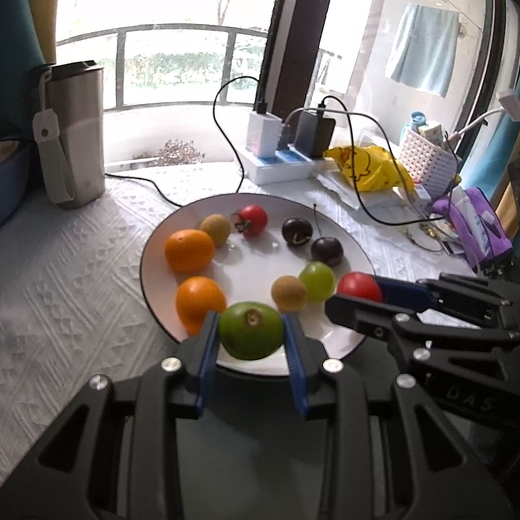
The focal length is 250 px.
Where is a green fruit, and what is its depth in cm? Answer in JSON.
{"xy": [250, 329], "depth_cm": 10.3}
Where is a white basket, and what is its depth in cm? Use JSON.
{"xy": [431, 164], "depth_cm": 30.4}
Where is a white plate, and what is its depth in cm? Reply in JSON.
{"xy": [155, 248], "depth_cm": 17.1}
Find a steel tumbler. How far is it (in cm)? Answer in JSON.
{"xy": [73, 132], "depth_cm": 16.7}
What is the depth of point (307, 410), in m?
0.07
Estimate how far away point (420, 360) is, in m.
0.07
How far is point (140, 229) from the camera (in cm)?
22.1
